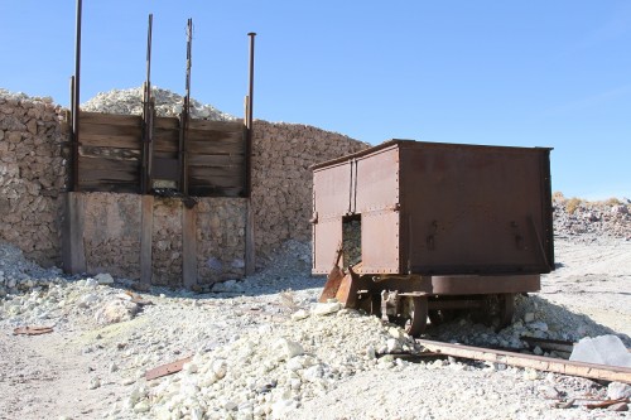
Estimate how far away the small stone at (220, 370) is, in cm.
676.0
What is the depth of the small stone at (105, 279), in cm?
1420.3
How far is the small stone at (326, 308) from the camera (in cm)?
818.8
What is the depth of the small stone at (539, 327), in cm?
854.7
